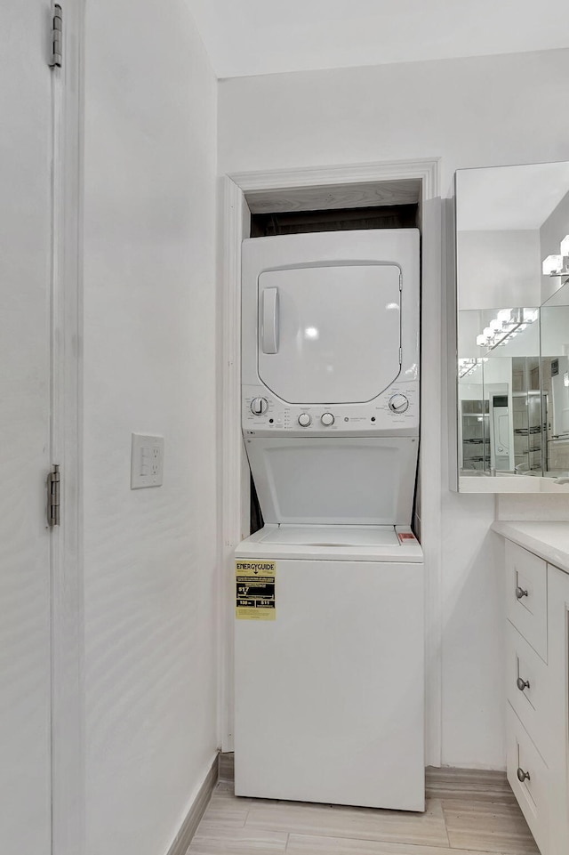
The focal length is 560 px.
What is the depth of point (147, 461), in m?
1.333
